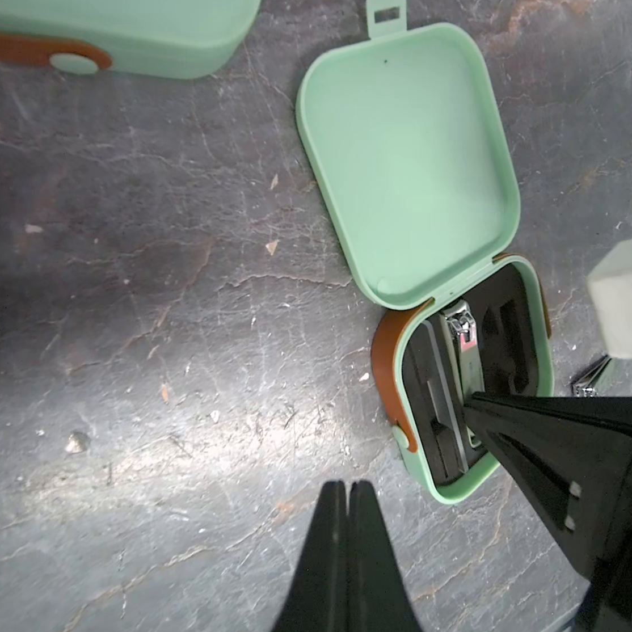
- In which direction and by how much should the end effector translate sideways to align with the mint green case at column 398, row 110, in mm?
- 26 millimeters to the right
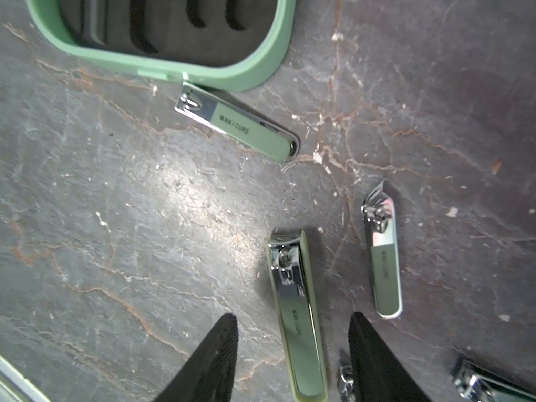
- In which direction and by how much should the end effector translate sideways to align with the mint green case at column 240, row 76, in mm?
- 23 millimeters to the left
